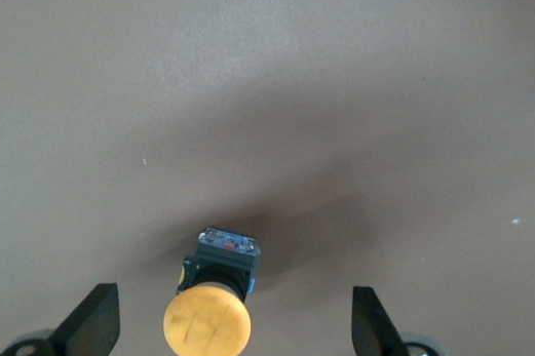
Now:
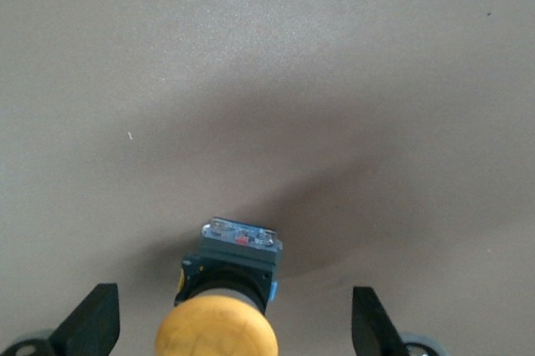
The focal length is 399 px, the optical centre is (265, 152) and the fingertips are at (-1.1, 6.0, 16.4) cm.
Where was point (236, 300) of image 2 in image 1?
[222, 290]
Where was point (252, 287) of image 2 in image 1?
[235, 282]
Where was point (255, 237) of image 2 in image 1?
[239, 244]
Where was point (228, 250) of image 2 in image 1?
[218, 254]
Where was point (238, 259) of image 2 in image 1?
[226, 260]
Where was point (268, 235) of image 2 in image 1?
[250, 242]
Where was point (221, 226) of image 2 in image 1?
[213, 234]
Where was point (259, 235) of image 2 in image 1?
[243, 242]
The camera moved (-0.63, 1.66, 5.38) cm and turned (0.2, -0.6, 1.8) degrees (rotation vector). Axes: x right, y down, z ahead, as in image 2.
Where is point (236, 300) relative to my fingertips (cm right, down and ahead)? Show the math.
Match in image 1: (222, 290)
Lens distortion: small
With the camera's turn undone = (222, 290) rotated by (-0.2, 0.6, -1.8) degrees = (231, 293)
Disparity in y = 293 - 300 = -7 px, too small to triangulate
Depth: about 12.3 cm
Right of the camera = (x - centre x) * depth / focal length = (236 - 265) * 12.3 / 399 = -0.9 cm
Down from the camera = (y - centre y) * depth / focal length = (300 - 152) * 12.3 / 399 = 4.6 cm
Offset = (right, down, depth) - fingertips = (-0.9, 4.6, 12.3) - (-1.1, 6.0, 16.4) = (0.2, -1.4, -4.1) cm
Is that point where the fingertips would close? no
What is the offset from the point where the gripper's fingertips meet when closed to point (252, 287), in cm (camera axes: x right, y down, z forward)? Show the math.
Match in image 1: (235, 282)
Lens distortion: small, but the point shifts too little to triangulate reliably
Depth: about 14.5 cm
Right of the camera = (x - centre x) * depth / focal length = (252 - 265) * 14.5 / 399 = -0.5 cm
Down from the camera = (y - centre y) * depth / focal length = (287 - 152) * 14.5 / 399 = 4.9 cm
Offset = (right, down, depth) - fingertips = (-0.5, 4.9, 14.5) - (-1.1, 6.0, 16.4) = (0.6, -1.1, -1.9) cm
Is that point where the fingertips would close? maybe
